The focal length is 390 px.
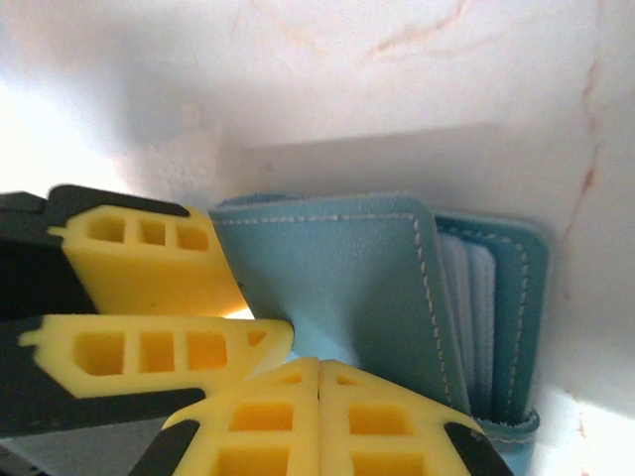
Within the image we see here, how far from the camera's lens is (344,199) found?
0.073 metres

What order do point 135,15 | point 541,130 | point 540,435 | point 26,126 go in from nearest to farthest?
point 541,130 → point 540,435 → point 135,15 → point 26,126

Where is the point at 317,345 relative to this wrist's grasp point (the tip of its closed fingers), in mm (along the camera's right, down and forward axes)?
(-1, -5, 11)

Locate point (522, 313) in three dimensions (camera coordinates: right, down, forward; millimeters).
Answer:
(38, 14, 72)

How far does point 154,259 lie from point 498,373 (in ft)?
0.299

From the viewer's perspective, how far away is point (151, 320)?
9.4 centimetres

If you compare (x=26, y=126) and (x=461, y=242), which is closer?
(x=461, y=242)

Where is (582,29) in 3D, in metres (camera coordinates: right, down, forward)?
(0.039, -0.030, 0.056)

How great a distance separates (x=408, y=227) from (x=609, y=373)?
2.00 inches

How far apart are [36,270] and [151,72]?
0.227 ft

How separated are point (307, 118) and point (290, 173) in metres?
0.017

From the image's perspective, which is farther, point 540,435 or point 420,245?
point 540,435

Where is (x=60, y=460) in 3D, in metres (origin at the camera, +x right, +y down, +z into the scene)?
(-0.051, 0.044, 0.077)

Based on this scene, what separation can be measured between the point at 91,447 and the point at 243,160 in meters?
0.079

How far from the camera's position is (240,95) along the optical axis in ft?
0.344

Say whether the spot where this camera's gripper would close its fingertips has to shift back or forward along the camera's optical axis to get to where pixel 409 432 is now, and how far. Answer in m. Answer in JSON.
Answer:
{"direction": "back", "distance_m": 0.029}

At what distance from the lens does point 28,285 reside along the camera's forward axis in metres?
0.105

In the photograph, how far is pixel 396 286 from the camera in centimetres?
7.4

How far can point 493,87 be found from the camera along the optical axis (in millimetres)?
66

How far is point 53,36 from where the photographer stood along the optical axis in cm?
15.5

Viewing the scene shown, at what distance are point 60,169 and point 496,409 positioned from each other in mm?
239

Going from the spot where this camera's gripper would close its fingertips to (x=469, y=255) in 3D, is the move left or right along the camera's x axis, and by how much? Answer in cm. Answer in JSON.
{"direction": "right", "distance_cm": 2.7}

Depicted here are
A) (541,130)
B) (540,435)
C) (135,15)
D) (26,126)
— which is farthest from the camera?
(26,126)

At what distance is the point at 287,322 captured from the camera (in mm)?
111

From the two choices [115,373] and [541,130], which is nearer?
[541,130]

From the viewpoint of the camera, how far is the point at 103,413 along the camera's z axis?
2.96 inches

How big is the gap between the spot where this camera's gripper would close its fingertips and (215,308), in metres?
0.052
